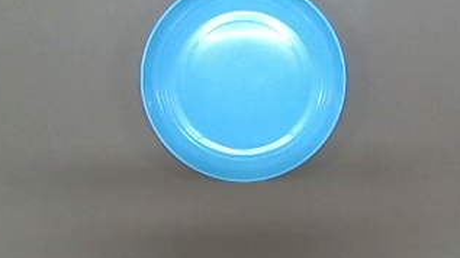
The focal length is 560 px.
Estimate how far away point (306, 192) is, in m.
0.58
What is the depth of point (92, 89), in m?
0.56
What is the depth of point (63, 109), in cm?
56.5
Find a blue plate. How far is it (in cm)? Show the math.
Location: (245, 78)
Edge pixels: (140, 79), (347, 79)
Size in pixels = 347 - 140 = 207 px
True size ≈ 19.9 cm
Depth = focal length × true size / size in pixels = 560 × 19.9 / 207 = 53.8 cm
